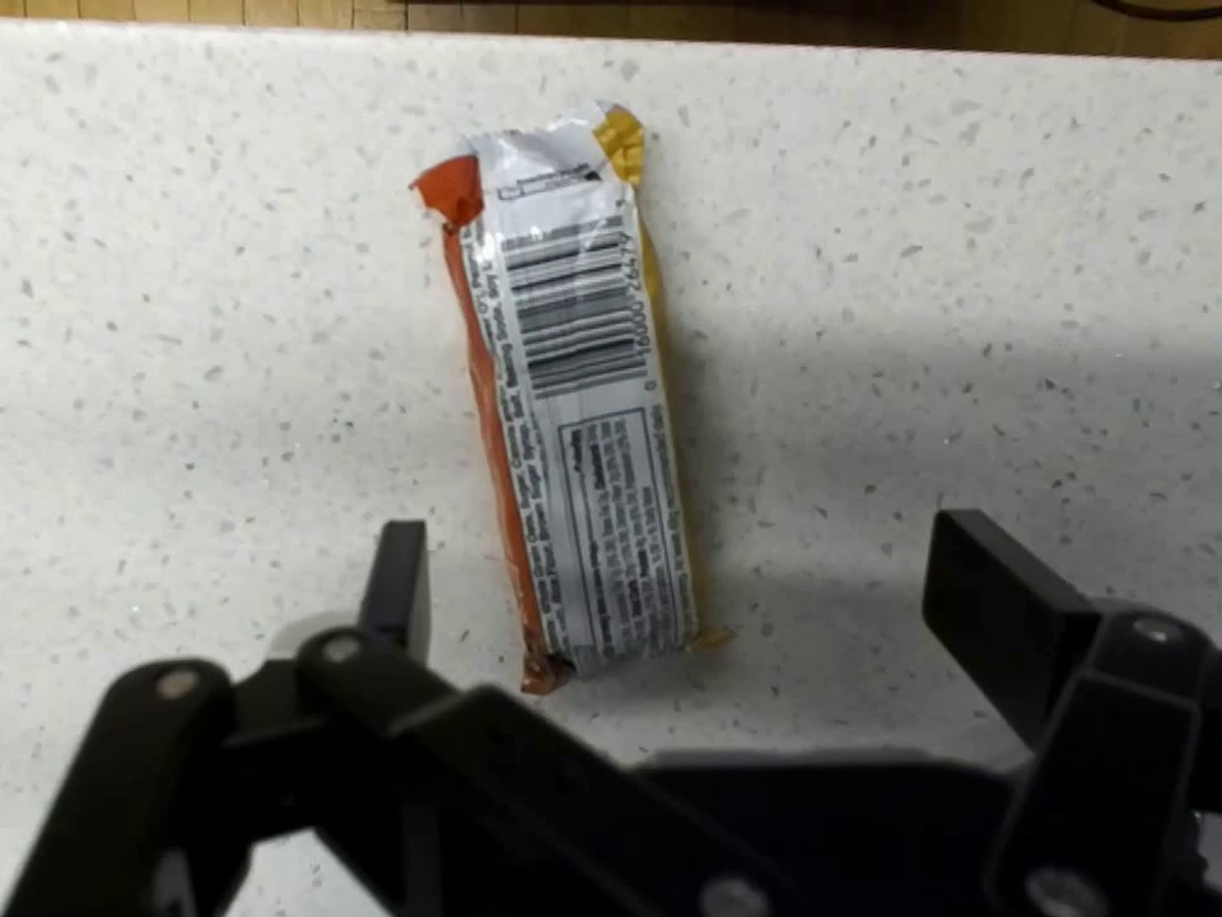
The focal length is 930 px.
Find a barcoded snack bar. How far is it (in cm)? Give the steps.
Position in the image: (549, 256)
Endpoints: (523, 132), (635, 656)
Size in pixels = √((635 − 523)² + (656 − 132)²) = 536 px
Physical size ≈ 11.2 cm
Distance = focal length × physical size ÷ size in pixels = 930 × 11.2 ÷ 536 = 19.4 cm
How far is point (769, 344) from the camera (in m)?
0.207
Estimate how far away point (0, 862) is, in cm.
24.7
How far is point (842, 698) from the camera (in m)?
0.230
